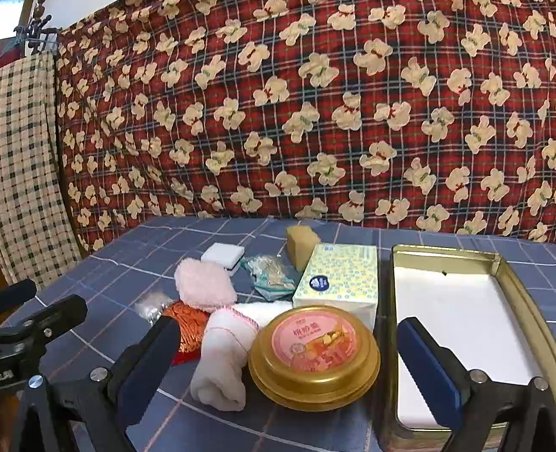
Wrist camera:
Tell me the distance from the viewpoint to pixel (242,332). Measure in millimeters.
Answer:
about 233mm
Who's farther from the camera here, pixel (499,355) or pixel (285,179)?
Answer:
pixel (285,179)
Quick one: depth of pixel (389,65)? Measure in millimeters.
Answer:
about 398mm
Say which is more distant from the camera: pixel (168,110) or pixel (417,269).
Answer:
pixel (168,110)
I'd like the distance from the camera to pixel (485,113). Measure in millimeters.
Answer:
about 376mm
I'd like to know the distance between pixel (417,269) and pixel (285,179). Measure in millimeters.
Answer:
about 331mm
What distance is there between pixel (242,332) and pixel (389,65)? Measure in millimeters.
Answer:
about 504mm
